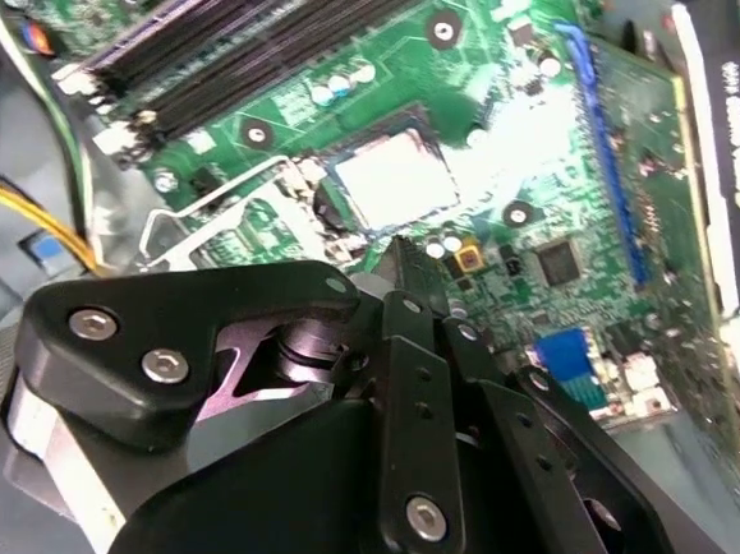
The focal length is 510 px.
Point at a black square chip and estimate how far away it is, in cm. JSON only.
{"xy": [556, 258], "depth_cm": 21.2}
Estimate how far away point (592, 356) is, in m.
0.240
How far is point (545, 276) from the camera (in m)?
0.219
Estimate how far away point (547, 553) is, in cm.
6.9
